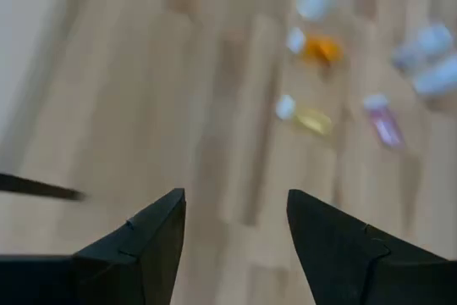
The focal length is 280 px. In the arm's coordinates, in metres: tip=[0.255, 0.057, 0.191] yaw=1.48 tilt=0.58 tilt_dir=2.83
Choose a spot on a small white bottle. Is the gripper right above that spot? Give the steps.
Small white bottle: at (454, 72)
Spot straight below the gripper: (199, 211)
Offset right in the image ≈ 0.311 m
Offset up in the image ≈ 0.167 m
Image right, in the arm's axes = (cos(yaw), sin(yaw)) = (cos(1.48), sin(1.48)) = (0.091, 0.996)
Image up, in the arm's axes = (-sin(yaw), cos(yaw)) = (-0.996, 0.091)
Move = offset right × image right + offset up × image up = 0.311 × (0.091, 0.996) + 0.167 × (-0.996, 0.091) = (-0.138, 0.325) m
Target = tip + move = (0.255, 0.057) + (-0.138, 0.325) = (0.117, 0.382) m
Length of the move = √((-0.138)² + 0.325²) = 0.353 m
Lined up (within 0.02 m)? 0.353 ≥ 0.02, so no
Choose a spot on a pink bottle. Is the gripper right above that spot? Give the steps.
Pink bottle: at (376, 104)
Spot straight below the gripper: (199, 211)
Offset right in the image ≈ 0.243 m
Offset up in the image ≈ 0.144 m
Image right, in the arm's axes = (cos(yaw), sin(yaw)) = (cos(1.48), sin(1.48)) = (0.091, 0.996)
Image up, in the arm's axes = (-sin(yaw), cos(yaw)) = (-0.996, 0.091)
Move = offset right × image right + offset up × image up = 0.243 × (0.091, 0.996) + 0.144 × (-0.996, 0.091) = (-0.121, 0.255) m
Target = tip + move = (0.255, 0.057) + (-0.121, 0.255) = (0.134, 0.312) m
Length of the move = √((-0.121)² + 0.255²) = 0.282 m
Lined up (within 0.02 m)? 0.282 ≥ 0.02, so no
